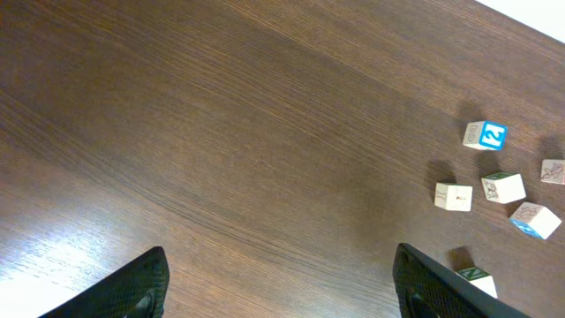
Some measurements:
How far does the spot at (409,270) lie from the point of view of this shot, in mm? 85
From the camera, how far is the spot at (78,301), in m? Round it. 0.06
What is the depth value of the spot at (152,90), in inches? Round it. 14
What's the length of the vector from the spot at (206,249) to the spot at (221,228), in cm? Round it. 3
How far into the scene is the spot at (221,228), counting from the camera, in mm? 374
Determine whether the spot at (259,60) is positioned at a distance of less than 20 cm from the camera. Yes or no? No.
